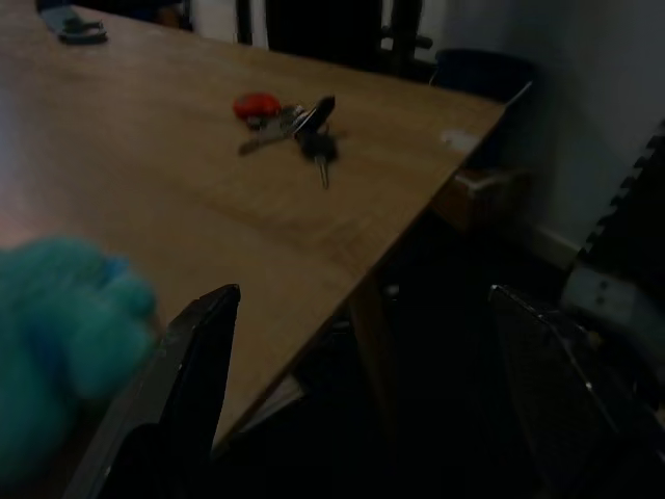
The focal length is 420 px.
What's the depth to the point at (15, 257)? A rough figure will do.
approximately 153 mm

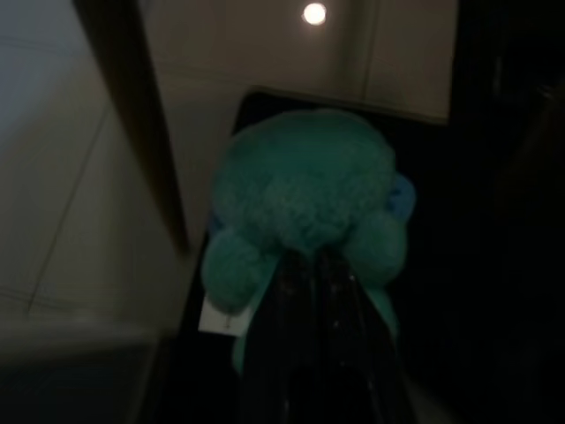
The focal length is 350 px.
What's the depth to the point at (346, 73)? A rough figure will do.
approximately 870 mm

